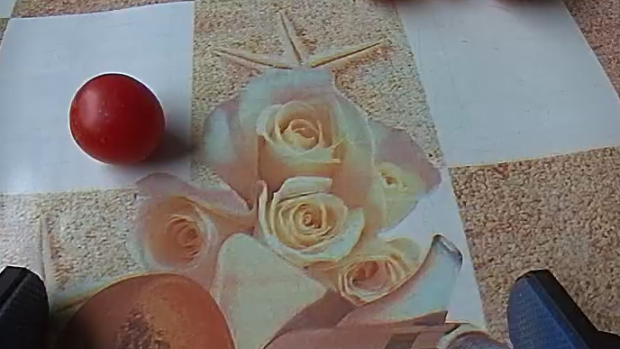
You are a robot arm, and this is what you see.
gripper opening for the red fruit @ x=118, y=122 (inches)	1
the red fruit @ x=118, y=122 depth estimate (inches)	5
